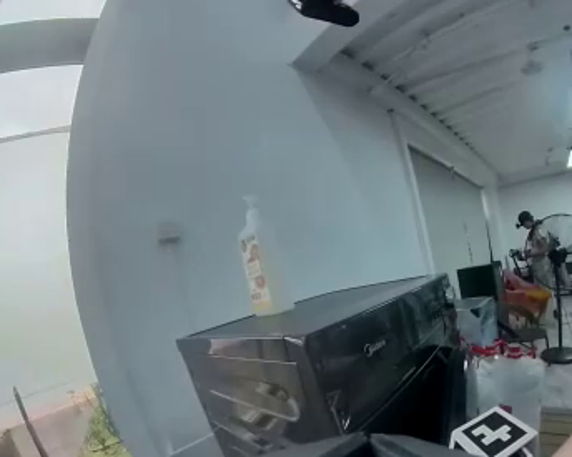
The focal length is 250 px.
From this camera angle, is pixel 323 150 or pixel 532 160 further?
pixel 532 160

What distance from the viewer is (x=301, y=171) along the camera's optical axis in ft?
5.349

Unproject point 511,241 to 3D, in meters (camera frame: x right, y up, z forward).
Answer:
(4.012, 0.037, 3.454)

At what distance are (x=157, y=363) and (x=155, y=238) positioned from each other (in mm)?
484

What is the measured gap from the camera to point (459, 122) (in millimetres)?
3034

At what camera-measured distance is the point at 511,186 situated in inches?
144.68

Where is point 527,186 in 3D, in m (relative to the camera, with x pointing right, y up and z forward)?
(4.276, 1.140, 3.415)

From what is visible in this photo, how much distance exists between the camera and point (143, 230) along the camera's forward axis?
1.041 meters

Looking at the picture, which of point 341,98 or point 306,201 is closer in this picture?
point 306,201

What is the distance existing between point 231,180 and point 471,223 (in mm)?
3527

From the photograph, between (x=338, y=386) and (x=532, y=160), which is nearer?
(x=338, y=386)

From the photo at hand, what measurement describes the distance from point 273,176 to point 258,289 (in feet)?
3.124

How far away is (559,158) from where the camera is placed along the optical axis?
2937mm

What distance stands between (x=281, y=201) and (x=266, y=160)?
253 millimetres

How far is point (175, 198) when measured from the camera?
1.157 metres

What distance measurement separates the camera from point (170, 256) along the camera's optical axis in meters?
1.064

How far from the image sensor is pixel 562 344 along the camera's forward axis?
4.743ft

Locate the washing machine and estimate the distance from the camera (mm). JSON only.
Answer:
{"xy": [316, 361], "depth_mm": 256}
